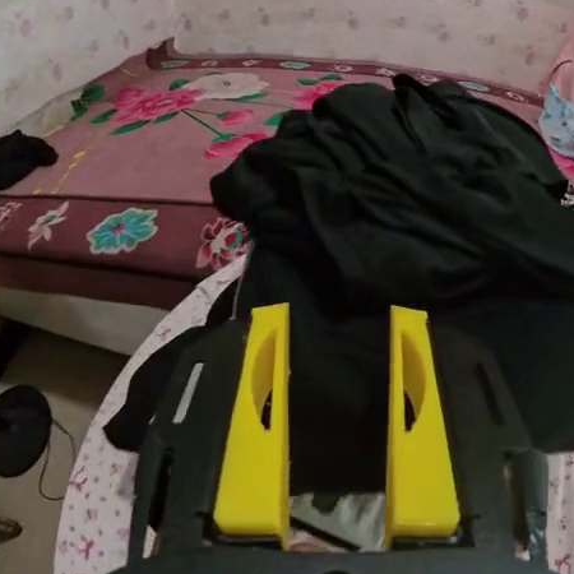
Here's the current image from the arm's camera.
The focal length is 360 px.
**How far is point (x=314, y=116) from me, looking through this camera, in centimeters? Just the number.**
30.6

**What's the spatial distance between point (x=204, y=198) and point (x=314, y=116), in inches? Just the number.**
23.2

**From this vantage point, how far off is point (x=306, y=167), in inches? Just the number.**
9.3

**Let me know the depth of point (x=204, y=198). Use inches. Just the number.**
33.5

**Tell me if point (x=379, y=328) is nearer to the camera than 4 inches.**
no

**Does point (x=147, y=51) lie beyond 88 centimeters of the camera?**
yes

